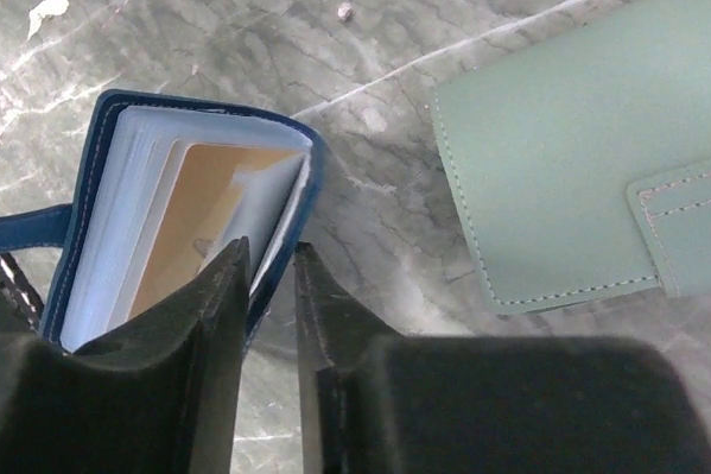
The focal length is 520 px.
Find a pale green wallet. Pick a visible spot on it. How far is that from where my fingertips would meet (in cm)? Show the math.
Where the fingertips would meet: pixel (269, 251), depth ≈ 14.9 cm
Pale green wallet: pixel (610, 134), depth ≈ 13.3 cm
Ahead = object depth − fingertip depth = 13.3 − 14.9 = -1.6 cm
Right of the fingertips ≈ 8.9 cm
Down from the fingertips ≈ -3.2 cm
Straight-line distance = √(ahead² + right² + down²) = √((-1.6)² + 8.9² + (-3.2)²) = 9.6 cm
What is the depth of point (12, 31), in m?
0.262
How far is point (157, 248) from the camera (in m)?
0.158
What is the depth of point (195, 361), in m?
0.068
